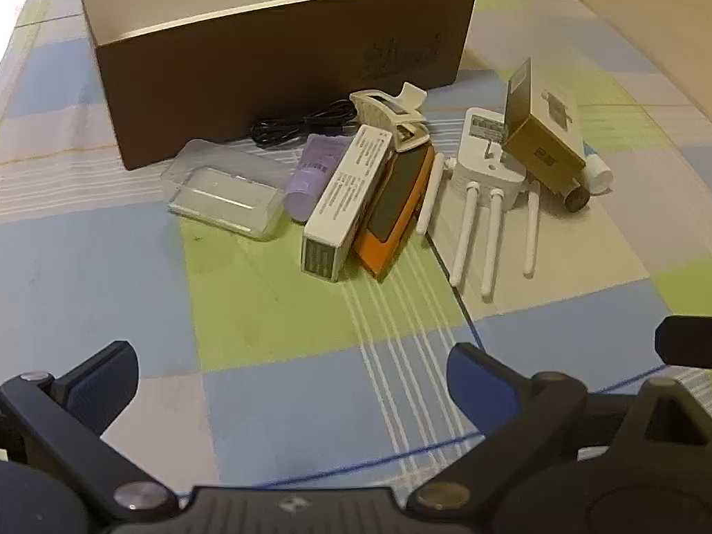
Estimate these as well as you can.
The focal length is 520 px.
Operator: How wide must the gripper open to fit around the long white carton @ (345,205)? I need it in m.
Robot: 0.031 m
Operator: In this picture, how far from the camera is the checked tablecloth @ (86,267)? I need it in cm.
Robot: 34.6 cm
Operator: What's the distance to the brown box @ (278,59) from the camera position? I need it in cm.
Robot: 39.7 cm
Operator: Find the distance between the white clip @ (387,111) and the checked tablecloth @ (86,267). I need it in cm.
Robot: 26.4 cm
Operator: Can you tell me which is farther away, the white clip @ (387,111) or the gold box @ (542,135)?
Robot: The white clip
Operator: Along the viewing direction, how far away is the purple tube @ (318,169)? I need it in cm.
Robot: 38.1 cm
